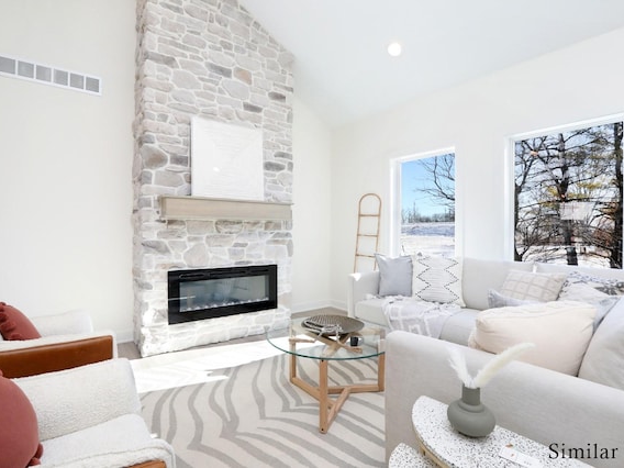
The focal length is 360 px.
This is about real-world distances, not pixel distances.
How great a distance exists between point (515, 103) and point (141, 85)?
147 inches

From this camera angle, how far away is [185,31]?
371cm

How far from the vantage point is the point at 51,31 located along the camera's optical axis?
3.42 meters

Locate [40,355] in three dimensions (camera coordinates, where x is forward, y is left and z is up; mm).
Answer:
(1699, 1299, -580)

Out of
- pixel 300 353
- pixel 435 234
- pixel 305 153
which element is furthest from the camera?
pixel 305 153

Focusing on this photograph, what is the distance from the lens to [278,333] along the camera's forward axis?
2.68 metres

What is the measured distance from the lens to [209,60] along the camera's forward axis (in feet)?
12.8

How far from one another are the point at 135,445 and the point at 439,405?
1.02 m

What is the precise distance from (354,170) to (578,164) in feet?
8.75

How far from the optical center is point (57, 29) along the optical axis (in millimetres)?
3451

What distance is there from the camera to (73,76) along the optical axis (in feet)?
11.6

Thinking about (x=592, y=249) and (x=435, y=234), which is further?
(x=435, y=234)

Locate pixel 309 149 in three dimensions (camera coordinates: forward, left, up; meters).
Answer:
(5.34, 0.04, 1.25)

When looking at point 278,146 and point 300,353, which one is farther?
point 278,146

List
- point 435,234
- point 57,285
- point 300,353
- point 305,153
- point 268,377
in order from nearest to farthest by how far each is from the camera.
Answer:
point 300,353
point 268,377
point 57,285
point 435,234
point 305,153

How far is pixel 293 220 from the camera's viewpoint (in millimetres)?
5147

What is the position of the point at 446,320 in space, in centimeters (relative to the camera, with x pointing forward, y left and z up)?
(292, -109, -70)

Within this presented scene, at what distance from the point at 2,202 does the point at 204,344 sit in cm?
229

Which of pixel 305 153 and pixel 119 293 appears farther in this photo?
pixel 305 153

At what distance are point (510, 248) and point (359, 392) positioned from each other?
224cm

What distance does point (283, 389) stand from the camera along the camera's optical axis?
2663 mm

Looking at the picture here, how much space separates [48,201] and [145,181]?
0.94 meters

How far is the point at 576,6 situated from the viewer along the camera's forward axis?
9.38 feet
